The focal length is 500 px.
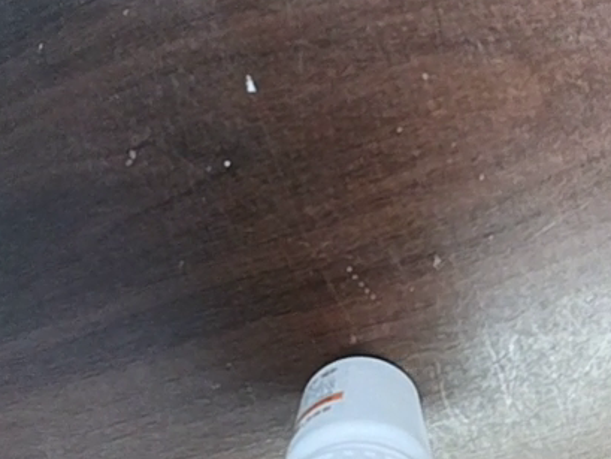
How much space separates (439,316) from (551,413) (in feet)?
0.15

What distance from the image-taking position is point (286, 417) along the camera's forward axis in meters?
0.14

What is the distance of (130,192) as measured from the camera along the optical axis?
136 millimetres

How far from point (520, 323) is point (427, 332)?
0.03 meters

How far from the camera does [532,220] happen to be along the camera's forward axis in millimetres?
121

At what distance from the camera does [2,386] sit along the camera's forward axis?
15.1cm

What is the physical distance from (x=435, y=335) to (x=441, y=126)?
5.5cm

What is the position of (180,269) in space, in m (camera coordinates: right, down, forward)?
(-0.035, 0.011, 0.136)

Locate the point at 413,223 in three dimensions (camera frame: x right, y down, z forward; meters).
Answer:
(0.027, -0.002, 0.126)

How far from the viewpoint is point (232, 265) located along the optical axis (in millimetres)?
134

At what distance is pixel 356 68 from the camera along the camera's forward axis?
0.407 feet

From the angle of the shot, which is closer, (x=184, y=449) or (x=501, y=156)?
(x=501, y=156)

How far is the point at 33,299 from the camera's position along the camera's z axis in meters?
0.14

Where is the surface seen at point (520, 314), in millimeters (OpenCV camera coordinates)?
(57, 23, 124)

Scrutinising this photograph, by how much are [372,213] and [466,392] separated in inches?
2.21

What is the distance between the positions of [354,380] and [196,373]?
1.95 inches

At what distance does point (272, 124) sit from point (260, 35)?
2.5 cm

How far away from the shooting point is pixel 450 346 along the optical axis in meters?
0.13

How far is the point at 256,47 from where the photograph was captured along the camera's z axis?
0.416 ft

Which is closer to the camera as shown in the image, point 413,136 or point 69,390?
point 413,136
